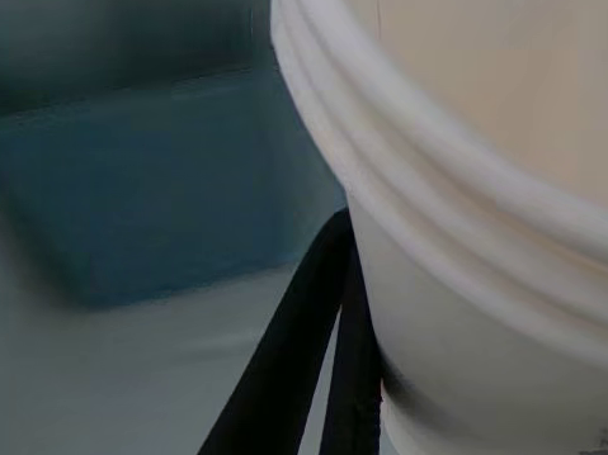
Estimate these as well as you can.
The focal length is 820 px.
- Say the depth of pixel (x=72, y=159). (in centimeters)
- About 24.7 cm.
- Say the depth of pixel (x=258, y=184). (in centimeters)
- About 25.6 cm.
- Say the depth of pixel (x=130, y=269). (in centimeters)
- About 27.8 cm.
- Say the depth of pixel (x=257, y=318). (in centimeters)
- About 28.4 cm.
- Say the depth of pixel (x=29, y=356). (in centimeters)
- About 27.5 cm.
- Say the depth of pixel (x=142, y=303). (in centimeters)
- About 28.9 cm.
